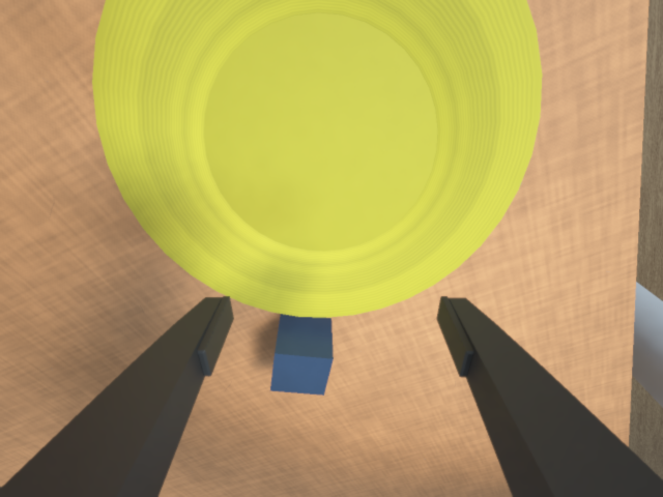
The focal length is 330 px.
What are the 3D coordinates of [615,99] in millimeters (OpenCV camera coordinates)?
(151, -79, 177)

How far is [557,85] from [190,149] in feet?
0.640

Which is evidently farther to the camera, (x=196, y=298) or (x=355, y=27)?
(x=196, y=298)

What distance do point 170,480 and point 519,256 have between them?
1.396 feet

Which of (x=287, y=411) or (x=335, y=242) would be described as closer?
(x=335, y=242)

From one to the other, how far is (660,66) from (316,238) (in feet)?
3.792

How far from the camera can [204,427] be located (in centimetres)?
32.1

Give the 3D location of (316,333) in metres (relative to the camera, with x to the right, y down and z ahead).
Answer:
(-0.011, 0.060, 0.236)

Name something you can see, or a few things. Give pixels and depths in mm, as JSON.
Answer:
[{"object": "plate", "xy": [318, 139], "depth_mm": 179}, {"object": "block", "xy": [303, 355], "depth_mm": 218}]

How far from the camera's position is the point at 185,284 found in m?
0.232

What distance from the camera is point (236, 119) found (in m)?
0.173

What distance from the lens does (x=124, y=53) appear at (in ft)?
0.485

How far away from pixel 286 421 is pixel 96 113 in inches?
11.43

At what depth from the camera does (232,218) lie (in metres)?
0.201

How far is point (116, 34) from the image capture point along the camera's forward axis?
0.143m

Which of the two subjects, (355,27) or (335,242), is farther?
(335,242)

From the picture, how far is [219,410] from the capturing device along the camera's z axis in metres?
0.308

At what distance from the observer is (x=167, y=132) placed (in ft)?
0.556
